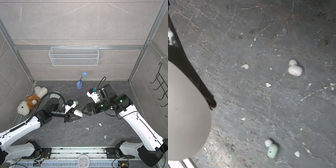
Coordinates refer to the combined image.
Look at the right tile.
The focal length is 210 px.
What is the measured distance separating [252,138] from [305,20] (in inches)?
8.40

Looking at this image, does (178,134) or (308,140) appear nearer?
(178,134)

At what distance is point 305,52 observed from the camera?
391mm

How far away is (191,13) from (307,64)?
25.3 centimetres

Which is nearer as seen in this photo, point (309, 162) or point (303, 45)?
point (309, 162)

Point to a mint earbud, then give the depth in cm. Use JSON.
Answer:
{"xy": [270, 149], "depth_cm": 36.7}

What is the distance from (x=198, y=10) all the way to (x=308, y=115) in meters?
0.288

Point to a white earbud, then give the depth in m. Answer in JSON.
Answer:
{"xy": [295, 69], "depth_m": 0.376}

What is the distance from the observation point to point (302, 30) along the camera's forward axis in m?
0.397

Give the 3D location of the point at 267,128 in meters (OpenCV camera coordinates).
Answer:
(0.021, 0.072, 0.385)

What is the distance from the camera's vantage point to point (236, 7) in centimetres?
42.5

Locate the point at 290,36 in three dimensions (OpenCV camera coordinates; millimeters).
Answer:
(62, -80, 399)

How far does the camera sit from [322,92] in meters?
0.379

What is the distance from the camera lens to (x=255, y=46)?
407 millimetres

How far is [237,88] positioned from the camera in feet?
1.321

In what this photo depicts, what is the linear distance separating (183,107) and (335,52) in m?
0.325

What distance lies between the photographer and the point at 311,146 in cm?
37.1

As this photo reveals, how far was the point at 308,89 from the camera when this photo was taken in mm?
383
